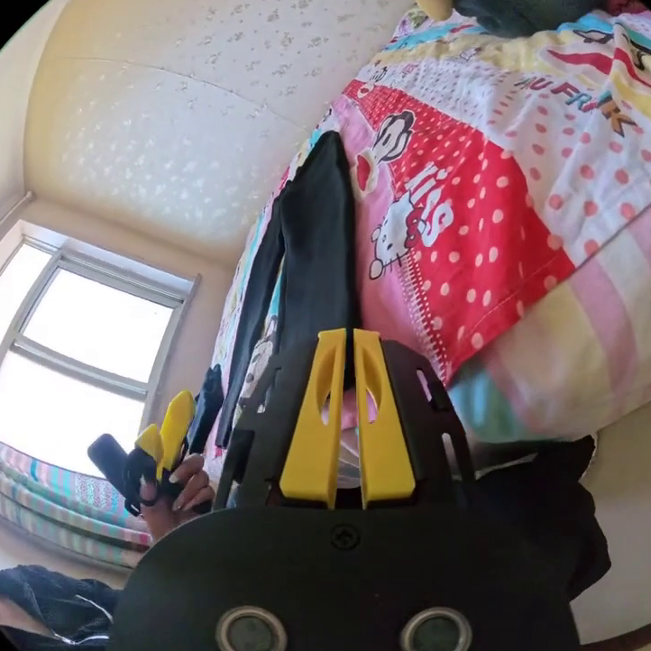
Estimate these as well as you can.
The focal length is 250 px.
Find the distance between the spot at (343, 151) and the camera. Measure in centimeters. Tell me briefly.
The spot at (343, 151) appears at a camera distance of 59.9 cm.

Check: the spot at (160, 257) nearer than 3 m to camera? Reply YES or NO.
YES.

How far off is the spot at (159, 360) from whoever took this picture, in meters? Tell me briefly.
The camera sees the spot at (159, 360) at a depth of 1.664 m.

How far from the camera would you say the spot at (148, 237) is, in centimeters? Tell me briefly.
From the viewpoint of this photo, the spot at (148, 237) is 192.8 cm away.

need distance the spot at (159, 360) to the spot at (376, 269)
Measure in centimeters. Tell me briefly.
Straight-line distance, the spot at (159, 360) to the spot at (376, 269): 193.6 cm.

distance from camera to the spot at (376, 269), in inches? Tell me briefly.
From where the picture was taken, the spot at (376, 269) is about 10.6 in away.

